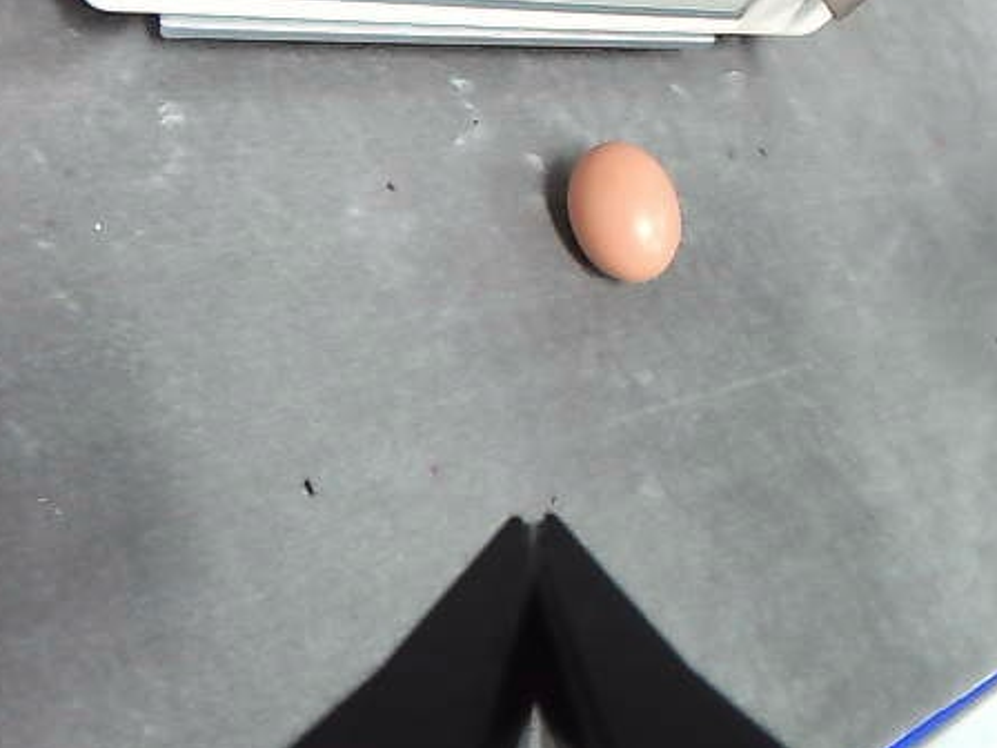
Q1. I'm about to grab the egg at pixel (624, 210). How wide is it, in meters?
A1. 0.046 m.

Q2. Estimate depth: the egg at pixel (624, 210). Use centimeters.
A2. 39.5 cm.

